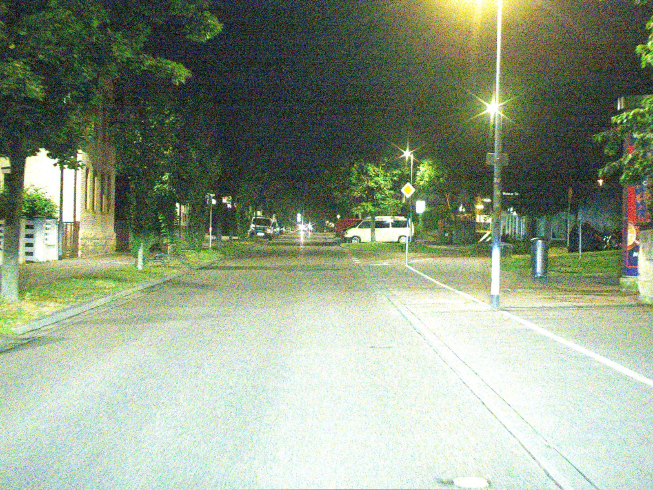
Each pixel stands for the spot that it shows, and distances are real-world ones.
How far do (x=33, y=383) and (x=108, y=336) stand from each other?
5.87 meters

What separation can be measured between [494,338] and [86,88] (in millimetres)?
8081

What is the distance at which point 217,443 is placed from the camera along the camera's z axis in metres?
9.85

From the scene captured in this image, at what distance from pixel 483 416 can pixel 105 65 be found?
13.6 m

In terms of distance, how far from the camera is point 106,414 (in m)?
11.2

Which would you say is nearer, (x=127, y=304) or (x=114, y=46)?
(x=114, y=46)

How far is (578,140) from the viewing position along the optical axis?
238 ft

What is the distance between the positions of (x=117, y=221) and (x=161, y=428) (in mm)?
49645

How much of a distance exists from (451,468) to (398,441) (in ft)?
3.89

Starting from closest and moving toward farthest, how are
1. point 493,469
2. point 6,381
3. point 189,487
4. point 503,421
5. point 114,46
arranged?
point 189,487
point 493,469
point 503,421
point 6,381
point 114,46

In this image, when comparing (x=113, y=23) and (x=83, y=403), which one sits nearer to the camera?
(x=83, y=403)

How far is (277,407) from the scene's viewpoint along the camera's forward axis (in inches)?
466

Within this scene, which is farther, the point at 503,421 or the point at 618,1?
the point at 618,1

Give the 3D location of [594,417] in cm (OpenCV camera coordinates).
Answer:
(208, 133, 1084)

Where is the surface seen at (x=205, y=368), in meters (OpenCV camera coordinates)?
(-1.30, 1.32, 15.09)

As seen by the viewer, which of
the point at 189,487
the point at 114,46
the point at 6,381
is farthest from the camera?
the point at 114,46

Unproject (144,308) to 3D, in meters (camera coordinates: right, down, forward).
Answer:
(-3.33, 1.15, 25.64)

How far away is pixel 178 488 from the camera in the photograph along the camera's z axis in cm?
825

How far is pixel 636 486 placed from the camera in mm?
8127

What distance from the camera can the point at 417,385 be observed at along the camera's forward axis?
1349 centimetres

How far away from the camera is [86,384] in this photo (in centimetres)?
1337

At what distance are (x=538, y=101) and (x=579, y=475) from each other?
2646 inches

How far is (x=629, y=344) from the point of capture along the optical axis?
17.1 meters
